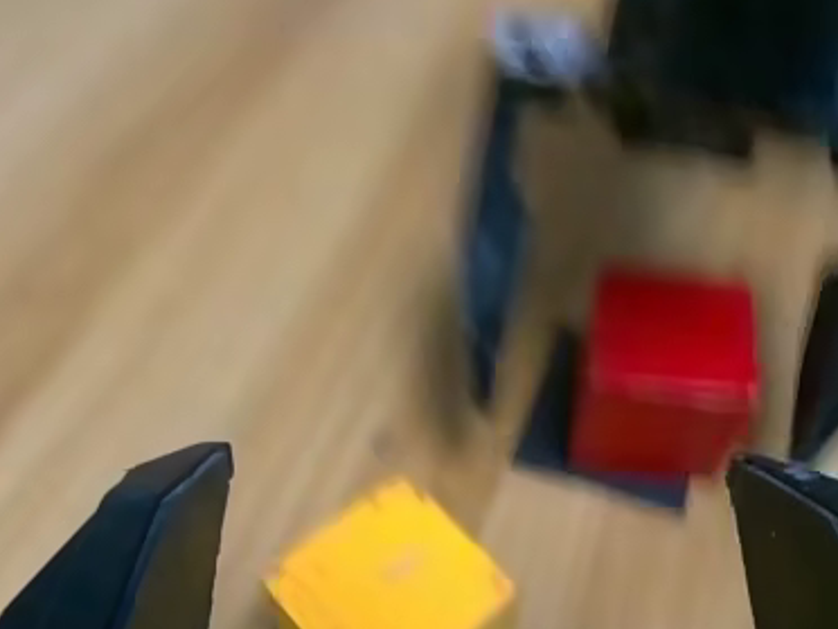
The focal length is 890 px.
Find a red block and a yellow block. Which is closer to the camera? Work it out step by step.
Red block: at (665, 402), depth ≈ 21.0 cm
Yellow block: at (395, 609), depth ≈ 17.7 cm
Compare the depths: 17.7 < 21.0
Closer: yellow block
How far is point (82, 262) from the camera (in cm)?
28.6
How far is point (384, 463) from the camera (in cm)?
24.2
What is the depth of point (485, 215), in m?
0.208
